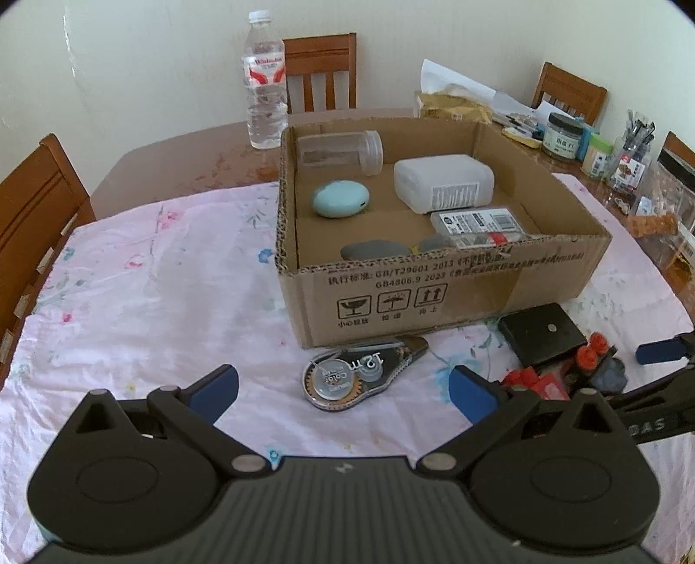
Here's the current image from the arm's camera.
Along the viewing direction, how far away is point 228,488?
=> Approximately 0.051 m.
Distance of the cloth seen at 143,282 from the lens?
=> Roughly 0.264 m.
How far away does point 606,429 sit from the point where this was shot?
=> About 0.062 m from the camera.
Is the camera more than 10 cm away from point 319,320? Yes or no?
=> yes
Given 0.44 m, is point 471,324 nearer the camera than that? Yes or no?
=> yes
